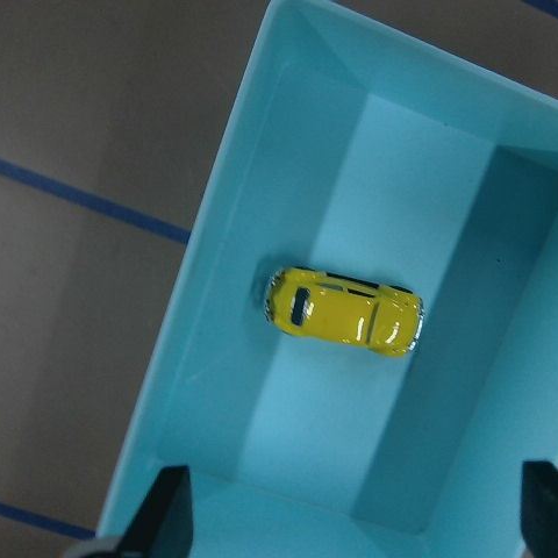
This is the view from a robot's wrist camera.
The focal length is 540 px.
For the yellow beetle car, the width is 4.6 cm.
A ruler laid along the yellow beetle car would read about 11.0 cm.
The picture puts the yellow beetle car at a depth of 35.6 cm.
